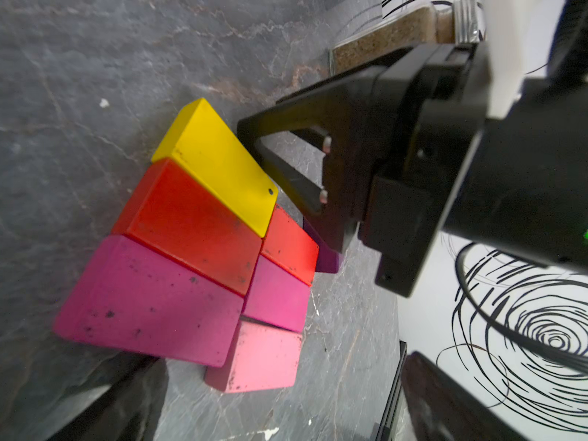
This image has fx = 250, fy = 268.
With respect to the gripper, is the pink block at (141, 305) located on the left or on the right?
left
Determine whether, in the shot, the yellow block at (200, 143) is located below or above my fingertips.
above
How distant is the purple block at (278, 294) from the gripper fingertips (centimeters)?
4.6 cm
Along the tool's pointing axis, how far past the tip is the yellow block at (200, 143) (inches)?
1.6 in
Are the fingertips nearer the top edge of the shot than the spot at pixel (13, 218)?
no
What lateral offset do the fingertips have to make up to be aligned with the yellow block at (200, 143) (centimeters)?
3.3 cm to the left
